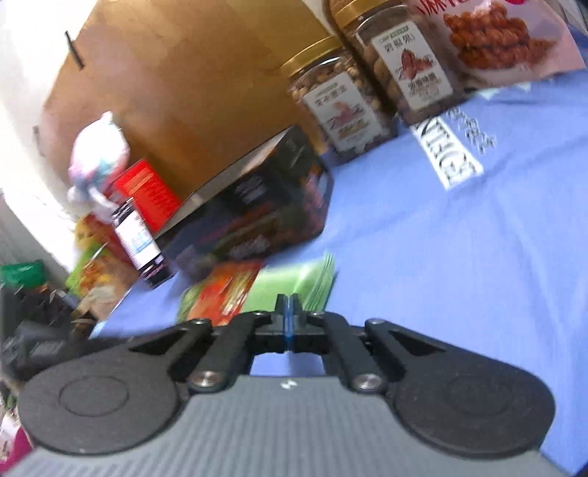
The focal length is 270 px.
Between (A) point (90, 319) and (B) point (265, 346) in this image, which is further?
(A) point (90, 319)

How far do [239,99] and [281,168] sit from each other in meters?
0.26

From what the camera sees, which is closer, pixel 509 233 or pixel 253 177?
pixel 509 233

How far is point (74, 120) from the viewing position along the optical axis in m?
0.47

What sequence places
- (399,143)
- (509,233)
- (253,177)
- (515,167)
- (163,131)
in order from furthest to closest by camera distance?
(163,131)
(399,143)
(253,177)
(515,167)
(509,233)

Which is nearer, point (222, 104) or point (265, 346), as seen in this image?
point (265, 346)

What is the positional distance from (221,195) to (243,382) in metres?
0.21

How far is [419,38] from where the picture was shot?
0.21 m

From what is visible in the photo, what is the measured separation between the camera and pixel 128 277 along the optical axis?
0.56 m

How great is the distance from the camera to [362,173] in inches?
11.32

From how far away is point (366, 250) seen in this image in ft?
0.63

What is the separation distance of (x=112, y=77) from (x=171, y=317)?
1.568ft

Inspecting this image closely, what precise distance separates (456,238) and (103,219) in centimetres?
56.3

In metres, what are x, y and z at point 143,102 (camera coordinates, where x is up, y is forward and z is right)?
(0.257, 0.436, -0.278)

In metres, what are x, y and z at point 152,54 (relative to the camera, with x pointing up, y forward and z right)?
(0.321, 0.365, -0.238)

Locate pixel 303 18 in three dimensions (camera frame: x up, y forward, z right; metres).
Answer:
(0.320, 0.311, 0.025)

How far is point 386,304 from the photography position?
0.15m

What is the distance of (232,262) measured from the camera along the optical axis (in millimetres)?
296

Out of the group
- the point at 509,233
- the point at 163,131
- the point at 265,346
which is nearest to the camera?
the point at 265,346

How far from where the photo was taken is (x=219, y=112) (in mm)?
436

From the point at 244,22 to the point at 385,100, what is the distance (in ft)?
0.81

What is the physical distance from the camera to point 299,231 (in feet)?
0.82

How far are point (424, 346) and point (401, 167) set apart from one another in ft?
0.69
